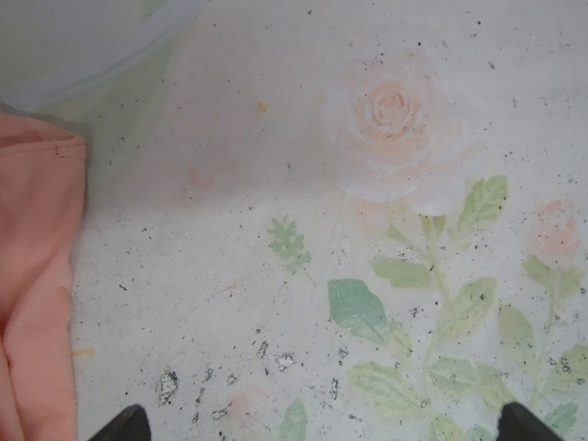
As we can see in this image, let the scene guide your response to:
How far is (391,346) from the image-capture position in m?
0.234

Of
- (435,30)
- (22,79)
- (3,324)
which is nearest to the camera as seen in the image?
(3,324)

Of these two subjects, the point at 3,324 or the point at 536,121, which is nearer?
the point at 3,324

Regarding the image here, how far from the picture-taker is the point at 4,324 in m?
0.199

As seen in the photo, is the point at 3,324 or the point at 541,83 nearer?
the point at 3,324

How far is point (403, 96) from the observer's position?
0.801 feet

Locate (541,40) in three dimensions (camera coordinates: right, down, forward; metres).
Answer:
(0.191, -0.129, 0.259)

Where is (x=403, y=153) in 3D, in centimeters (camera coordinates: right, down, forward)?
(7.7, -4.3, 24.2)

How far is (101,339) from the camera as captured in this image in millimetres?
217

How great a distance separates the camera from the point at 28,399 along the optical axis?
0.654ft

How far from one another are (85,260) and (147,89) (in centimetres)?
10.0

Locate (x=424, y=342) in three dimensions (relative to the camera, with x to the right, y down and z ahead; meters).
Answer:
(0.090, 0.078, 0.237)

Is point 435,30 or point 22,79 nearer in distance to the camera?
point 22,79

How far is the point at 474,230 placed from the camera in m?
0.245

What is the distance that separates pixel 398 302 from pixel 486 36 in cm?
19.3

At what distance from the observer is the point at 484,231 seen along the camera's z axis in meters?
0.246

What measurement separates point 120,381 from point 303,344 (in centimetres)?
10.7

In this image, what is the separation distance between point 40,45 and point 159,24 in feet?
0.218

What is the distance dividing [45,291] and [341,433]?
0.188m

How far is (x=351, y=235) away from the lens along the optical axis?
0.235 m

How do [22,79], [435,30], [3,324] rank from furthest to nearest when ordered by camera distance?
[435,30] > [22,79] > [3,324]

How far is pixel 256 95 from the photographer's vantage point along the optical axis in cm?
23.3

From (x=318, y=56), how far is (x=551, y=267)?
22.1 cm
